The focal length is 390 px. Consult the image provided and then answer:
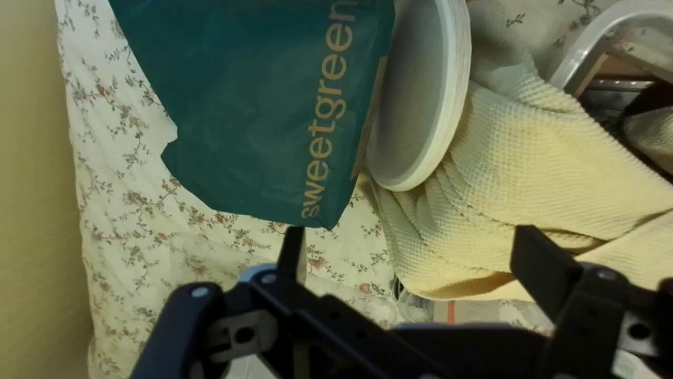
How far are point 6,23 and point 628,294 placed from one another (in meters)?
1.030

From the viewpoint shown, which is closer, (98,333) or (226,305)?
(226,305)

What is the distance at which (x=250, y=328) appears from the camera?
0.372ft

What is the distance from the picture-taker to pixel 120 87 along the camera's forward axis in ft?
2.454

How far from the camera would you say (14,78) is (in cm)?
79.1

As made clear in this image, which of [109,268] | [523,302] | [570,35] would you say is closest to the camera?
[570,35]

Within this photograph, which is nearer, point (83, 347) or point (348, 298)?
point (348, 298)

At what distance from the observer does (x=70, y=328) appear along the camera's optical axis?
4.297 feet

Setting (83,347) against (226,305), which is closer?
(226,305)

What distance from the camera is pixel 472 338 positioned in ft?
0.302

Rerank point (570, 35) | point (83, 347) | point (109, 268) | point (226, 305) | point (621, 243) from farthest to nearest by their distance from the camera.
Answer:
1. point (83, 347)
2. point (109, 268)
3. point (570, 35)
4. point (621, 243)
5. point (226, 305)

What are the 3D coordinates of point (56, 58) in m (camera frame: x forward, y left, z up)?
(0.834, 0.610, 0.288)

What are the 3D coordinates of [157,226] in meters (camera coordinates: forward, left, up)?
(0.894, 0.420, -0.080)

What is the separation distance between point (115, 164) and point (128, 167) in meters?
0.031

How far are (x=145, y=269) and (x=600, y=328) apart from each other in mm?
1054

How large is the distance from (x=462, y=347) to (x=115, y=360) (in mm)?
1436

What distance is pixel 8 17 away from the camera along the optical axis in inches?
29.39

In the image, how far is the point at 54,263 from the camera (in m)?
1.087

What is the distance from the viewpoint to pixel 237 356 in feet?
0.373

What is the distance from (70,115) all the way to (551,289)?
979mm

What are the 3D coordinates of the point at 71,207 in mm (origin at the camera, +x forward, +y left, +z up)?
(1031, 715, -41)

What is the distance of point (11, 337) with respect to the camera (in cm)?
113.4

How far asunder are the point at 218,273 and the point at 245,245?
5.13 inches
